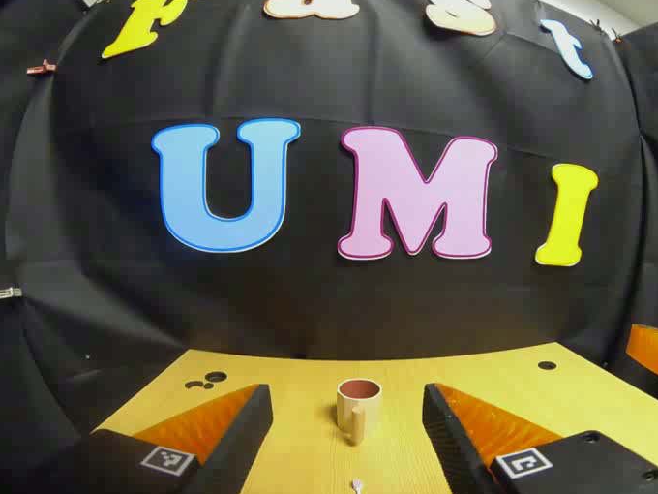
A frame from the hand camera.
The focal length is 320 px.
Tell me how far into the scene the surface at (547, 144) sits, measured from the camera. Answer in centimeters.
59.4 centimeters
What's the camera's distance to the surface at (499, 122) in centimeters?
59.2 centimeters
distance the surface at (583, 389) and the surface at (569, 311)
Answer in centimeters.
30.8 centimeters
